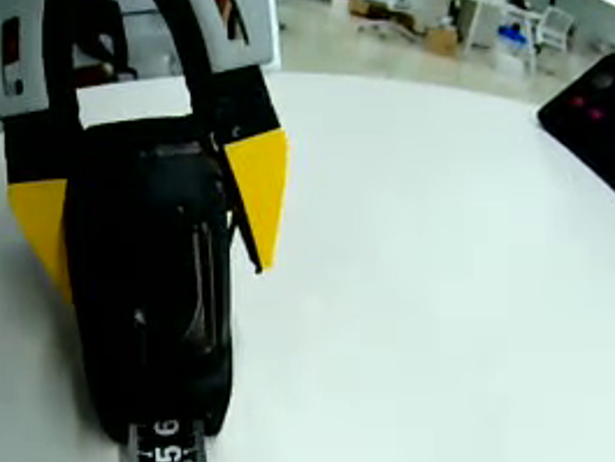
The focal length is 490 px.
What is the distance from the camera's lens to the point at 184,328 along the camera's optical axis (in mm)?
135

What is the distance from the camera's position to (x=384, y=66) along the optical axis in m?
3.085

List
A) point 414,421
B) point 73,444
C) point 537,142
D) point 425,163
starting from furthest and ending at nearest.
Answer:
point 537,142 > point 425,163 > point 414,421 > point 73,444

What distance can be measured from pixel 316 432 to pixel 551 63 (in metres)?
5.052

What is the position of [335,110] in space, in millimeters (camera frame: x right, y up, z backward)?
(26, 101, -404)

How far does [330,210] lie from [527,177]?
0.588 feet

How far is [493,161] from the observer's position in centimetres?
35.4

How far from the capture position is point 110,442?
13.6 centimetres

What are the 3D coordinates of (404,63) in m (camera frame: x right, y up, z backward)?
(0.713, 1.165, -3.243)

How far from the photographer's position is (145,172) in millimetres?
128

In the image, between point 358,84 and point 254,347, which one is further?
point 358,84

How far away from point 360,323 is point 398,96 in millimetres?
316

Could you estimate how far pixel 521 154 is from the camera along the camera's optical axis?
0.381 m

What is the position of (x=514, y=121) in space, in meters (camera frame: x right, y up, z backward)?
(0.208, 0.116, -0.453)

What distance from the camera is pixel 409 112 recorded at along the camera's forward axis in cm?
41.6

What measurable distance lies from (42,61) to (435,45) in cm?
427.8

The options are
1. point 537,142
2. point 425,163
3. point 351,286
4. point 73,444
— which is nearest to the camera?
point 73,444

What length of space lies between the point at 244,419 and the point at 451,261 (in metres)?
0.135

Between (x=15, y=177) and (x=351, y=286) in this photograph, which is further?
(x=351, y=286)

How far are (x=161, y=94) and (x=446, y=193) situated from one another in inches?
12.36

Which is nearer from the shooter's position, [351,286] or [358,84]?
[351,286]

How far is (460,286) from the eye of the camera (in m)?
0.222

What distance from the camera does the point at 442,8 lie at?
3924mm
